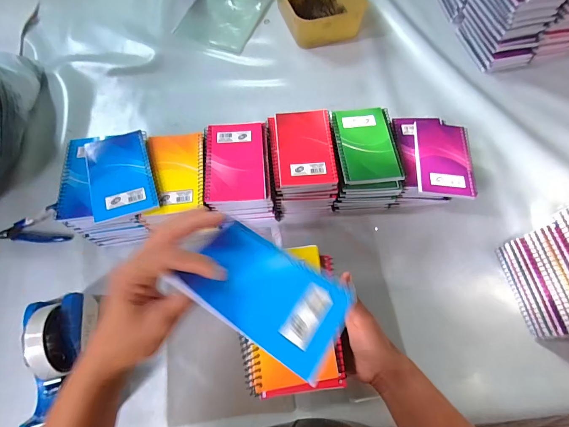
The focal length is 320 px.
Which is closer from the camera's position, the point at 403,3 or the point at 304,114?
the point at 304,114

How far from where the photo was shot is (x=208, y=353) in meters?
0.434

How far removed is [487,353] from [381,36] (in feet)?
2.122

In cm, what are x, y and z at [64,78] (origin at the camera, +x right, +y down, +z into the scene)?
(-44.7, -27.4, 65.1)

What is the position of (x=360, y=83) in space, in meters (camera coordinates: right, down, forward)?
(0.153, -0.261, 0.642)

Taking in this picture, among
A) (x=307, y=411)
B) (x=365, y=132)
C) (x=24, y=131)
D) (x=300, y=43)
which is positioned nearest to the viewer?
(x=307, y=411)

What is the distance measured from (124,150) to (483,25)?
0.712 metres

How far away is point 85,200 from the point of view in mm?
425

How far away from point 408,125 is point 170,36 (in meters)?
0.554

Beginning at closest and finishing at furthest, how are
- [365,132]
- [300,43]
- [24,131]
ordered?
[365,132], [24,131], [300,43]

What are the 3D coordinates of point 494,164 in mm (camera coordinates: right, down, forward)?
(371, -87, 565)

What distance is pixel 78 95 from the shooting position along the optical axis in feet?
2.072

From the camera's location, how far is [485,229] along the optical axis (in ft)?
1.706

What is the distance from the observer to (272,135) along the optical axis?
48.4cm

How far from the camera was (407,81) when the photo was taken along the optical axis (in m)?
0.661

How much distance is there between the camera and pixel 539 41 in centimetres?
63.0

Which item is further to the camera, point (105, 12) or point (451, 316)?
point (105, 12)

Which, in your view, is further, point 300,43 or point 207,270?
point 300,43

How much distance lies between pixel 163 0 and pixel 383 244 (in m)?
0.751

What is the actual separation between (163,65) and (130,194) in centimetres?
38.1

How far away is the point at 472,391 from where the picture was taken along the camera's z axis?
0.423 meters

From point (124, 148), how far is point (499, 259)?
1.918ft

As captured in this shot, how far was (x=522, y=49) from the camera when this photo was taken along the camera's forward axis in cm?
64.5
